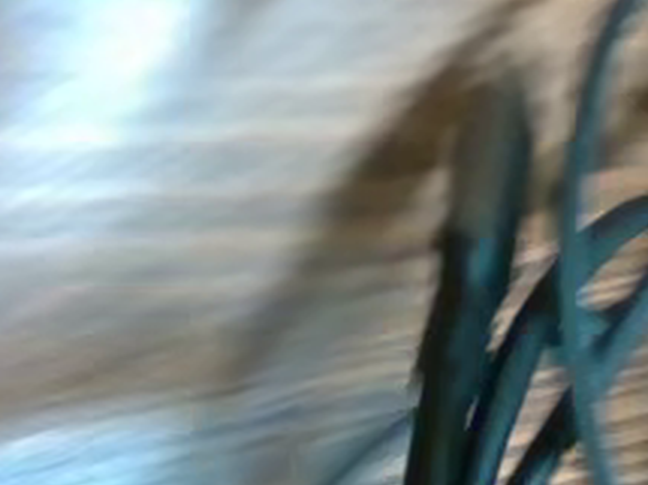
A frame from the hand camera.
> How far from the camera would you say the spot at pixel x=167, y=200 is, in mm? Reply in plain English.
The estimated depth of the spot at pixel x=167, y=200 from the camera is 112 millimetres.
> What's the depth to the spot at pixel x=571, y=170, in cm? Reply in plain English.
The z-distance from the camera to the spot at pixel x=571, y=170 is 13.0 centimetres.
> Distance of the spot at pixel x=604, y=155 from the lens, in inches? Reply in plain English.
In camera coordinates, the spot at pixel x=604, y=155 has a depth of 5.2 inches.
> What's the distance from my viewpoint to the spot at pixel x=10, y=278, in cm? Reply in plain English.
In camera coordinates, the spot at pixel x=10, y=278 has a depth of 10.9 centimetres.
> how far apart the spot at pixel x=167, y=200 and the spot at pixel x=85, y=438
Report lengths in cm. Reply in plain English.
From the spot at pixel x=167, y=200 to the spot at pixel x=85, y=438 it is 2.8 centimetres.
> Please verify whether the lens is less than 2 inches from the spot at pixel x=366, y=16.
No
